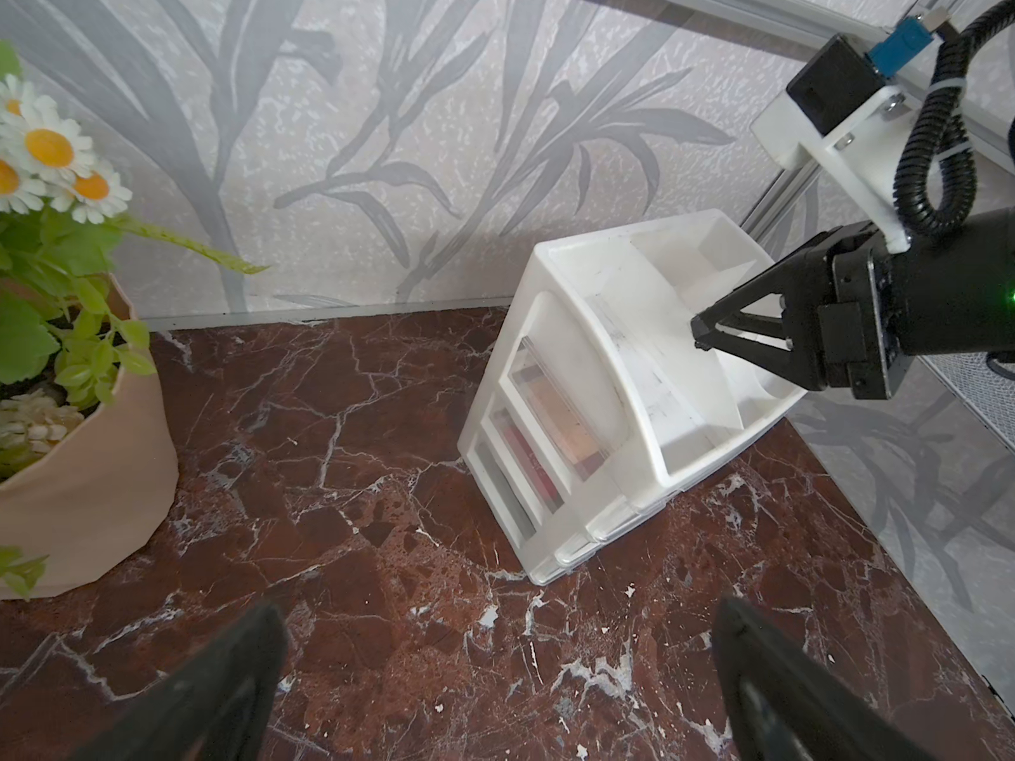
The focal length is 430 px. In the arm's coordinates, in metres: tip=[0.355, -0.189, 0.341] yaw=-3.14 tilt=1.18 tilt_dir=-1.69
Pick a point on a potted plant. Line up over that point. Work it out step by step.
Potted plant: pixel (54, 474)
Going straight down, the gripper lands at: (380, 716)
Gap right in the image: about -0.198 m
Gap up in the image: about 0.084 m
Image right, in the arm's axes = (cos(yaw), sin(yaw)) = (cos(-3.14), sin(-3.14)) = (-1.000, -0.002)
Image up, in the arm's axes = (-sin(yaw), cos(yaw)) = (0.002, -1.000)
Move = gap right * image right + gap up * image up = -0.198 * (-1.000, -0.002) + 0.084 * (0.002, -1.000) = (0.198, -0.084) m
New position = tip + move = (0.355, -0.189) + (0.198, -0.084) = (0.553, -0.273) m
Length of the move = sqrt(0.198^2 + (-0.084)^2) = 0.215 m
Lined up already (within 0.02 m)? 0.215 >= 0.02, so no
